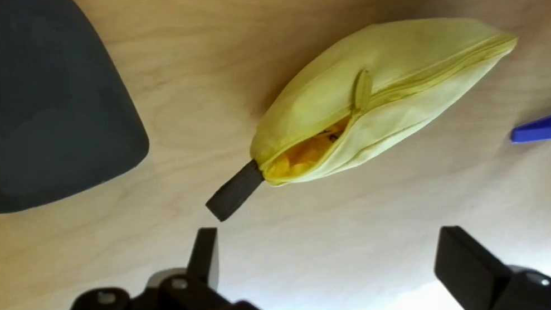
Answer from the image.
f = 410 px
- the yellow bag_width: 3.1 inches
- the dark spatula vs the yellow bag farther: The yellow bag
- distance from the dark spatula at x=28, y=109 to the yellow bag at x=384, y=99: 8.0 inches
